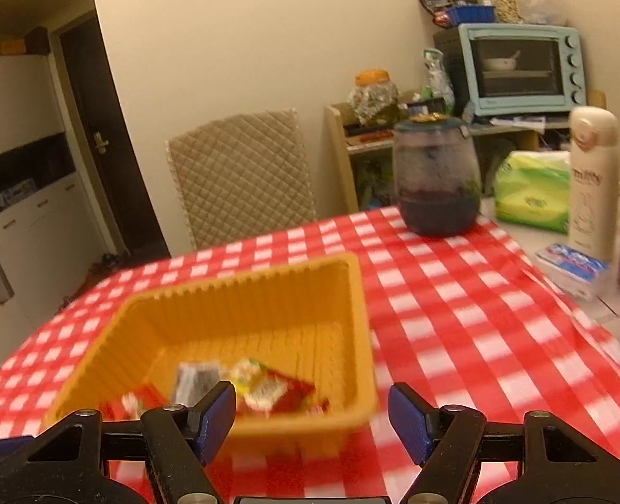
**Question:** Looking at this photo, would you say point <145, 230> is nearer to the camera than point <306, 230>? Write 1 for yes and 0 for no.
**Answer:** 0

**Question:** Looking at this photo, would you say point <407, 221> is nearer to the camera than point <54, 233>? Write 1 for yes and 0 for no.
**Answer:** 1

**Question:** Looking at this photo, would you say point <397, 182> is nearer to the camera than point <52, 303>? Write 1 for yes and 0 for no.
**Answer:** 1

**Question:** Give me the depth of point <322, 117>. Report lengths in centimetres. Leave out the unit.
**Answer:** 135

**Question:** Report the point-to-point distance between point <54, 233> and point <52, 303>. Report lengths in centimetres. Leave out the unit.
**Answer:** 51

